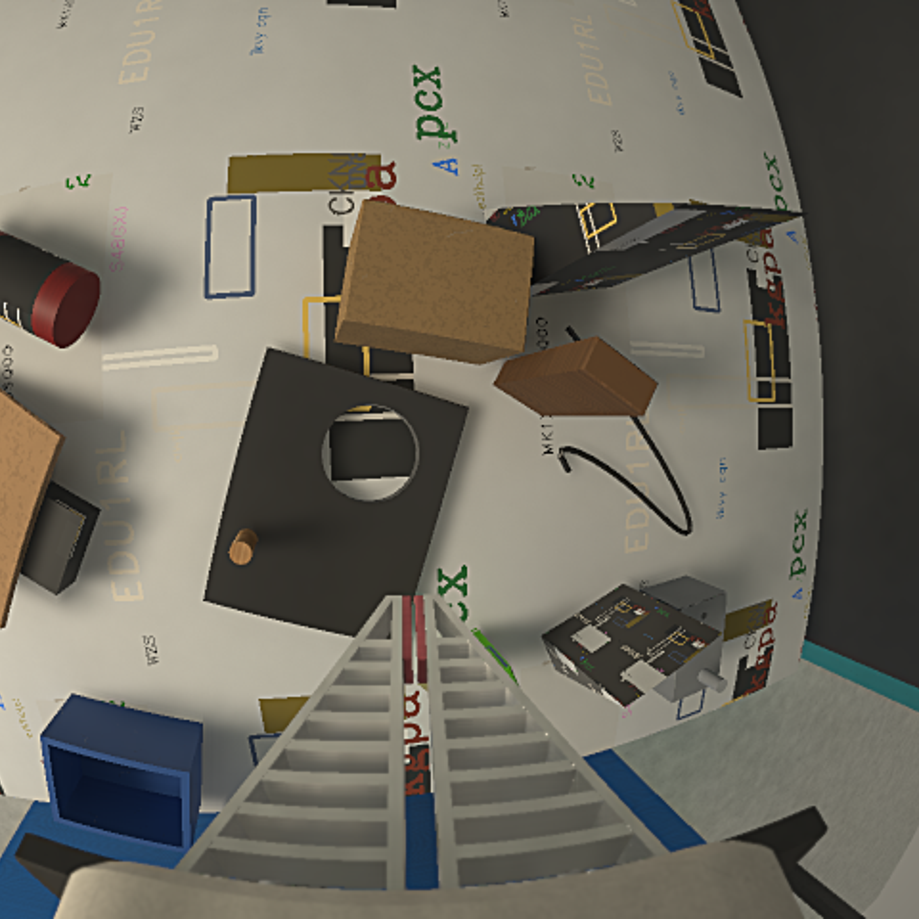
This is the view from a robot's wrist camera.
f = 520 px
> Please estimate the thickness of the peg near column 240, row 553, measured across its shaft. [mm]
~11 mm
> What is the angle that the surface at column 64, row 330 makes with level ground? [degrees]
~90°
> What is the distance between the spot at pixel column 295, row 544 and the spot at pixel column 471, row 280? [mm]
~161 mm
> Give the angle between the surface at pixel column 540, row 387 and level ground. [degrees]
~90°
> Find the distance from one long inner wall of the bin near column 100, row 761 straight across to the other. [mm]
~59 mm
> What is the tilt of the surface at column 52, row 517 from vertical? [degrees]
~90°
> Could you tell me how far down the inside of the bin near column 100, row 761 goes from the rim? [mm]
~47 mm
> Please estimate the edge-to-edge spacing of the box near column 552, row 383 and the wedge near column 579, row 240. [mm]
~36 mm
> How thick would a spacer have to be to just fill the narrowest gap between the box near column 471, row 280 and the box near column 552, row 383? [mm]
~12 mm
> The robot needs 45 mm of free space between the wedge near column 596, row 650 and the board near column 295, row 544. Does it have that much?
yes
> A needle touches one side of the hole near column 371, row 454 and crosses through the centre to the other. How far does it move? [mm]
~52 mm
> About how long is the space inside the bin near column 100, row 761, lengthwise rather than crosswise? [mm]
~79 mm
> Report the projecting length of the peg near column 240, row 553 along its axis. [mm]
~31 mm
